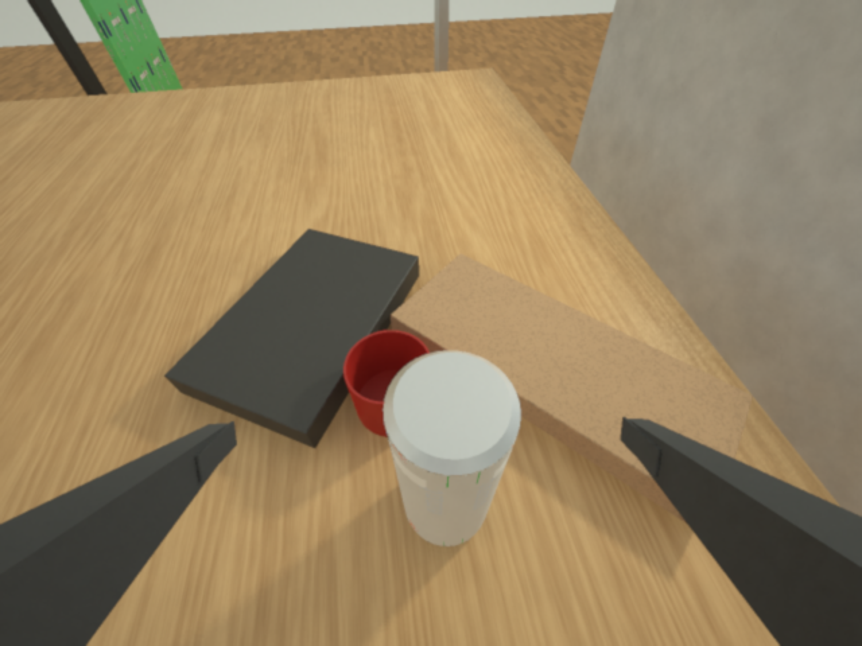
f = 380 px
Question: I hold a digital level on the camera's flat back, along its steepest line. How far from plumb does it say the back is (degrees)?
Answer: 50

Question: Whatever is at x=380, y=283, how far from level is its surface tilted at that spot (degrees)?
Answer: 0

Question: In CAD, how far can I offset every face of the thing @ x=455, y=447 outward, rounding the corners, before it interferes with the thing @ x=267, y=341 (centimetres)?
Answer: 7.1

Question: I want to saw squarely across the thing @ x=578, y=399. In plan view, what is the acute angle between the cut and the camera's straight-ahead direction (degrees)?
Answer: 38

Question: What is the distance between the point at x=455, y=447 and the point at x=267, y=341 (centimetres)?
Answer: 21.8

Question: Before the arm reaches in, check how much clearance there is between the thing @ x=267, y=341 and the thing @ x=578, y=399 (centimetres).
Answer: 0.6

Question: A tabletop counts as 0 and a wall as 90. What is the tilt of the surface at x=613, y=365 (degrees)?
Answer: 0

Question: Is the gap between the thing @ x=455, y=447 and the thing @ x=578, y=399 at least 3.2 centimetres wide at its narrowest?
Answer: yes

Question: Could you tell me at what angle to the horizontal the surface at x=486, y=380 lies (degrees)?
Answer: 0

